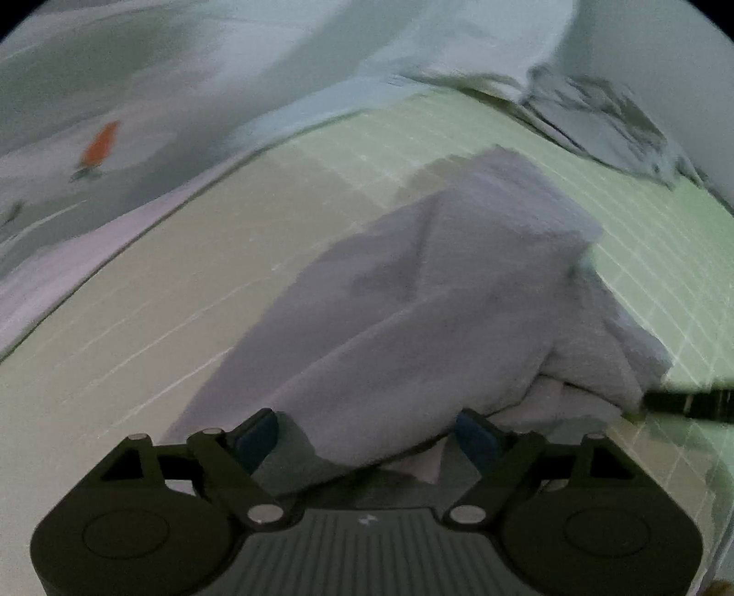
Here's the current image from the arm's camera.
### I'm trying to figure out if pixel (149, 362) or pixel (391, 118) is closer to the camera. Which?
Comparing how far pixel (149, 362) and pixel (391, 118) are from the camera, the nearer is pixel (149, 362).

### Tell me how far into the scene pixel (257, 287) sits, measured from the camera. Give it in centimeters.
Along the camera's viewing axis, pixel (257, 287) is 28.3 centimeters out.

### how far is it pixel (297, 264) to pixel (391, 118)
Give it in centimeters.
Pixel (297, 264) and pixel (391, 118) are 32.6 centimeters apart.

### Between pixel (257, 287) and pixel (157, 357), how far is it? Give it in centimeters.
The segment joining pixel (157, 357) and pixel (257, 287) has a length of 10.8 centimeters.

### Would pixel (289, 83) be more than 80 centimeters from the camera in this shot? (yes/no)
No

